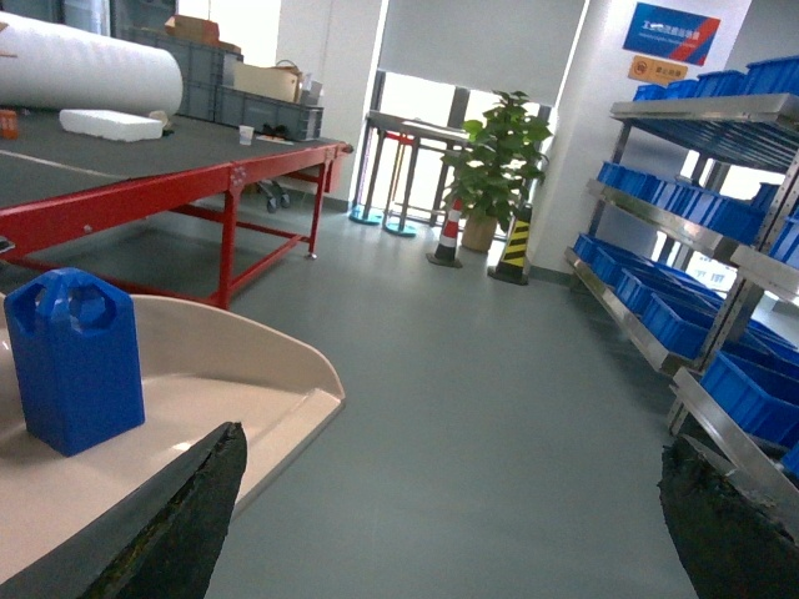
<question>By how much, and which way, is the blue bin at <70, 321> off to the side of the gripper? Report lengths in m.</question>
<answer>left 0.186</answer>
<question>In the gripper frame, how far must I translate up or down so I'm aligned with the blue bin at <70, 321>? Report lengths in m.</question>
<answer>down 0.065</answer>
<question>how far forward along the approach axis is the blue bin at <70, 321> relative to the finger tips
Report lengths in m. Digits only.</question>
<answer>0.142</answer>
